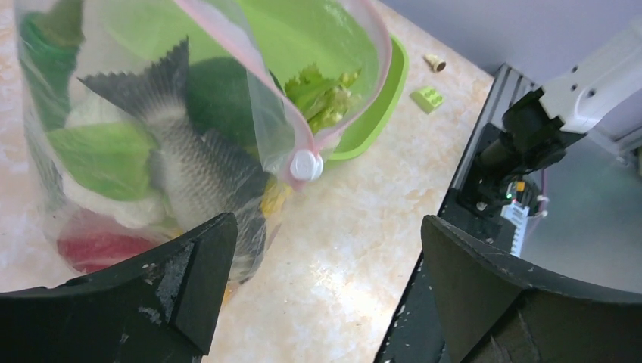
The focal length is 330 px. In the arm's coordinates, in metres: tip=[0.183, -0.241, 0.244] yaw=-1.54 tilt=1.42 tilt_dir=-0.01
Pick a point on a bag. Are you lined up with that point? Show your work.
Bag: at (185, 115)
Where the gripper would land if lowered vertically: (268, 310)
Gap right in the image ≈ -0.078 m
Gap up in the image ≈ 0.070 m
Image right, in the arm's axes = (cos(yaw), sin(yaw)) = (cos(-1.54), sin(-1.54)) = (0.031, -1.000)
Image up, in the arm's axes = (-sin(yaw), cos(yaw)) = (1.000, 0.031)
Move = gap right × image right + gap up × image up = -0.078 × (0.031, -1.000) + 0.070 × (1.000, 0.031) = (0.068, 0.080) m
Target = tip + move = (0.183, -0.241) + (0.068, 0.080) = (0.251, -0.161) m
Distance to move = √(0.068² + 0.080²) = 0.105 m
Lined up (within 0.02 m)? 0.105 ≥ 0.02, so no
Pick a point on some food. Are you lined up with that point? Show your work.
Food: at (322, 97)
Where the gripper would land if lowered vertically: (268, 310)
Gap right in the image ≈ 0.003 m
Gap up in the image ≈ 0.108 m
Image right, in the arm's axes = (cos(yaw), sin(yaw)) = (cos(-1.54), sin(-1.54)) = (0.031, -1.000)
Image up, in the arm's axes = (-sin(yaw), cos(yaw)) = (1.000, 0.031)
Move = gap right × image right + gap up × image up = 0.003 × (0.031, -1.000) + 0.108 × (1.000, 0.031) = (0.108, 0.000) m
Target = tip + move = (0.183, -0.241) + (0.108, 0.000) = (0.291, -0.241) m
Distance to move = √(0.108² + 0.000²) = 0.108 m
Lined up (within 0.02 m)? 0.108 ≥ 0.02, so no
